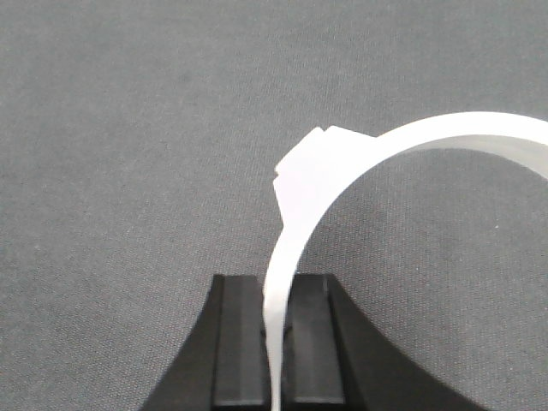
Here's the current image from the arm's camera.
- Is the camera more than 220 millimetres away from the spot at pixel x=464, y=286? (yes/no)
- yes
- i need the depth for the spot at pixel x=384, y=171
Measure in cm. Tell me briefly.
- From where the picture was taken, the spot at pixel x=384, y=171 is about 36.0 centimetres away.
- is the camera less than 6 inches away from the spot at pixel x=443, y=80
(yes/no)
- no
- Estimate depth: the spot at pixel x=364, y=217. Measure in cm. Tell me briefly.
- From where the picture was taken, the spot at pixel x=364, y=217 is about 34.4 centimetres away.
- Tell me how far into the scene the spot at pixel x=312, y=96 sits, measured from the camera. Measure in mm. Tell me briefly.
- The spot at pixel x=312, y=96 has a depth from the camera of 408 millimetres.
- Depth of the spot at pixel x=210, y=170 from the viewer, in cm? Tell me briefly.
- The depth of the spot at pixel x=210, y=170 is 38.1 centimetres.
